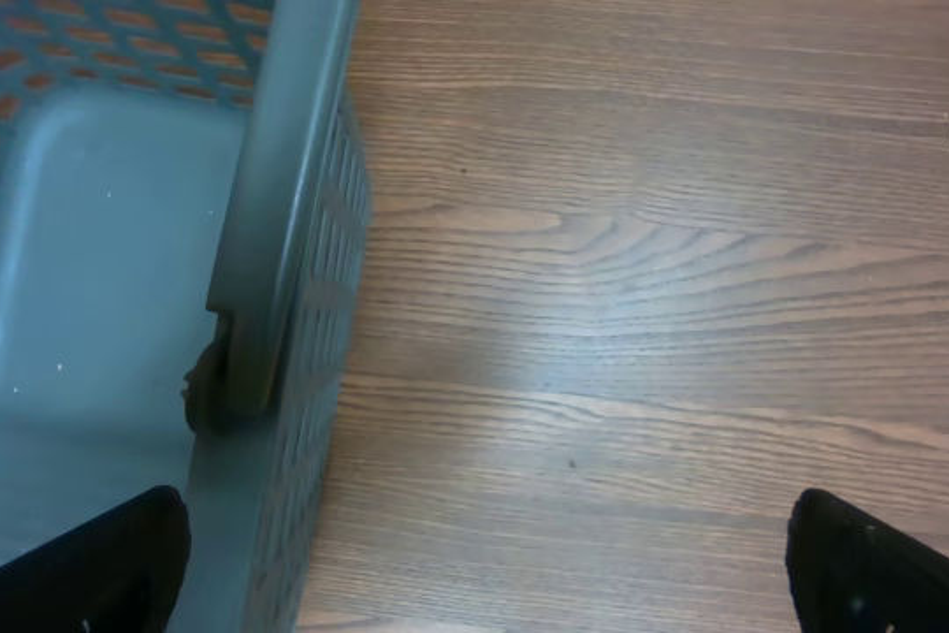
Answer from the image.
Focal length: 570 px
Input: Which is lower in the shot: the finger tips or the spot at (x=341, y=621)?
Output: The spot at (x=341, y=621).
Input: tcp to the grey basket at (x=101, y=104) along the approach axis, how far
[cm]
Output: 33.9 centimeters.
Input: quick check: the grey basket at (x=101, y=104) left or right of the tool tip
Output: Left.
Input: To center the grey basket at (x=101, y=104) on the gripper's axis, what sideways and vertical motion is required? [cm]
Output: 26.0 centimeters to the left and 3.3 centimeters up.
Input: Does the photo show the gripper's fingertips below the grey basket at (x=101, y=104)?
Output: Yes.
